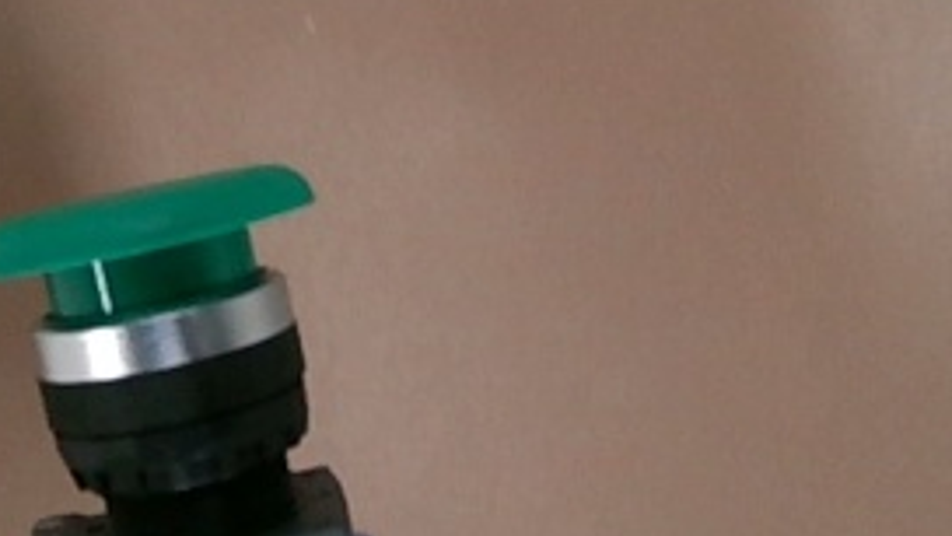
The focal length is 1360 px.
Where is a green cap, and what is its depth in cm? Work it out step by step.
Pixel: (145, 250)
Endpoints: (132, 190), (158, 310)
Span in the image = √((158 - 132)² + (310 - 190)²) = 123 px
Physical span ≈ 1.3 cm
Depth = focal length · physical span / span in the image = 1360 · 1.3 / 123 = 14.4 cm
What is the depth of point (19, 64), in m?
0.364
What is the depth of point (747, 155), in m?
0.401
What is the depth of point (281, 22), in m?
0.375
